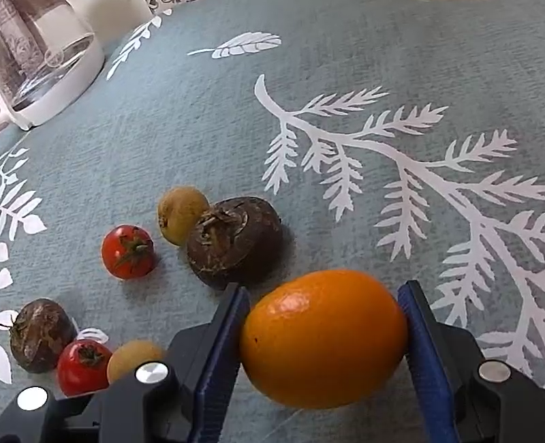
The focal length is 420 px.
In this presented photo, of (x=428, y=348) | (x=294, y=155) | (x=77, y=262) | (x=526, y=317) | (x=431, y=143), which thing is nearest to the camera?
(x=428, y=348)

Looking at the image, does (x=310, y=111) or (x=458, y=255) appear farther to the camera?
(x=310, y=111)

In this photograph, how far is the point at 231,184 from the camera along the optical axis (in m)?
0.216

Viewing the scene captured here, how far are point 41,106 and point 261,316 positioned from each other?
0.466 m

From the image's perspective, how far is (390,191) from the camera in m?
0.168

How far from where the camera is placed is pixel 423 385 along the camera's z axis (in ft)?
0.281

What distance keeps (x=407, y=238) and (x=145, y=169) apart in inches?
6.99

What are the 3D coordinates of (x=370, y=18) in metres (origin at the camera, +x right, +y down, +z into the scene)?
(0.070, -0.149, 0.277)

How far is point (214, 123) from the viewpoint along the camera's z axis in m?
0.259

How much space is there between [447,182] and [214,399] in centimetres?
12.5

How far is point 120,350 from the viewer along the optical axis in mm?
150

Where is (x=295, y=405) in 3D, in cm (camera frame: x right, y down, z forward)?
(0.5, 4.8, 10.3)

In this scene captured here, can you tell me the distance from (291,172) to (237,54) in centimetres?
16.4

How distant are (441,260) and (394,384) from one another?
0.157ft

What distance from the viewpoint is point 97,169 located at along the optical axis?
29.2cm

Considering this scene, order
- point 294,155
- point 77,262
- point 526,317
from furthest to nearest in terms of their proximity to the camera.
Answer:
point 77,262, point 294,155, point 526,317

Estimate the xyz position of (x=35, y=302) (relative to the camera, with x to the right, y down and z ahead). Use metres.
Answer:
(-0.123, 0.044, 0.190)

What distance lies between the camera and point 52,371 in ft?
0.603

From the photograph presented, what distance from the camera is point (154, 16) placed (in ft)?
1.752

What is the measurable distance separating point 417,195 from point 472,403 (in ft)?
0.346

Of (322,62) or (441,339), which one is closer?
(441,339)

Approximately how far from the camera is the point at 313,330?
9.5cm

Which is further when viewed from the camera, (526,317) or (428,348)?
(526,317)
